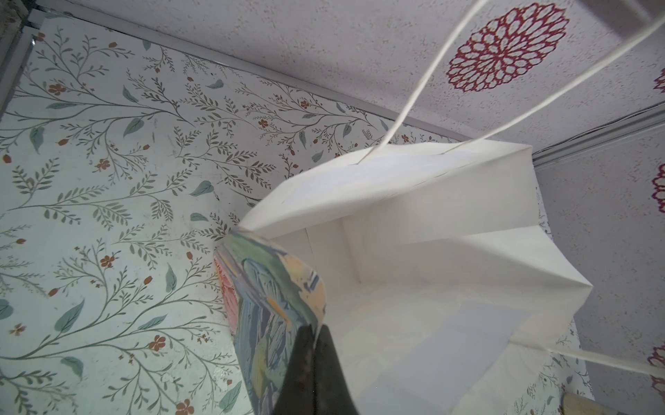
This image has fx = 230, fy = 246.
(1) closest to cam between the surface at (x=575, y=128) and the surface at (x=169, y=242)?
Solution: The surface at (x=169, y=242).
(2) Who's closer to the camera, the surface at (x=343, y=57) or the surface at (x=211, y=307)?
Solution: The surface at (x=211, y=307).
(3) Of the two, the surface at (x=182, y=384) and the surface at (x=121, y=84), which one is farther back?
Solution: The surface at (x=121, y=84).
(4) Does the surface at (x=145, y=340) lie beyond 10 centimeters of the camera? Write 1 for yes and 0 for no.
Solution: 1
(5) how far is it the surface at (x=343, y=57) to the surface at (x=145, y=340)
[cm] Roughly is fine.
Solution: About 50 centimeters.
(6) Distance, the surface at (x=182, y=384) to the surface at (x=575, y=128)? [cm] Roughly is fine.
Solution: About 102 centimeters.
